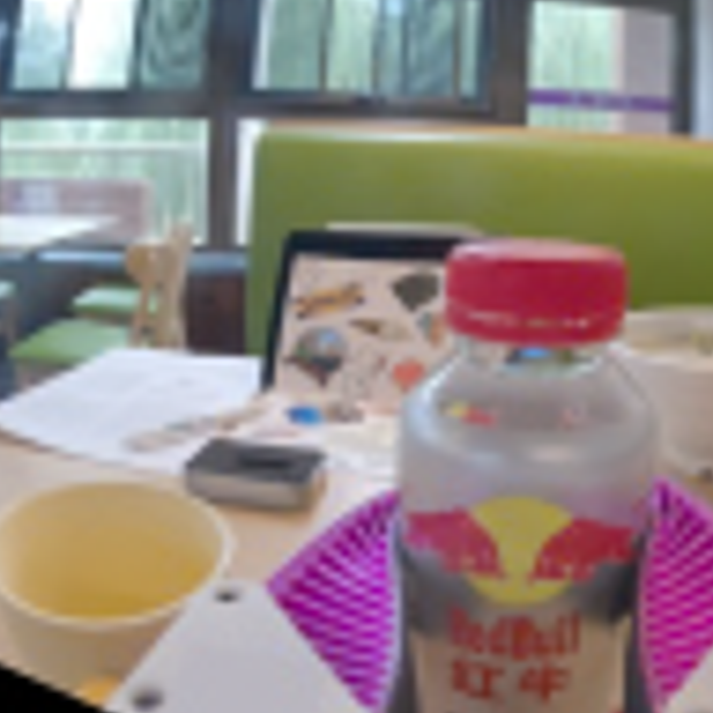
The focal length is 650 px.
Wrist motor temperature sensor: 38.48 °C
Question: I need to know: is point (590, 144) nearer the camera than point (397, 345) is? Return a boolean.
Answer: False

Question: Find the depth of point (568, 226). (in cm) A rough figure will do.
Answer: Approximately 111 centimeters.

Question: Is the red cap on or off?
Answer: On

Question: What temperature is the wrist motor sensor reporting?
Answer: The wrist motor sensor is reporting 38.48 °C.

Question: Find the depth of point (360, 382). (in cm) A rough figure will do.
Answer: Approximately 61 centimeters.

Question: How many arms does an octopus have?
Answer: Eight arms

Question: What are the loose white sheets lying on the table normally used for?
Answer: They are normally used for writing or printing on.

Question: Say which is nearer to the lens: the yellow bowl at (92, 545) or the green booth seat at (687, 211).
Answer: The yellow bowl.

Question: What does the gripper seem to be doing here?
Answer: It seems to be gripping or handling a Red Bull bottle at a table.

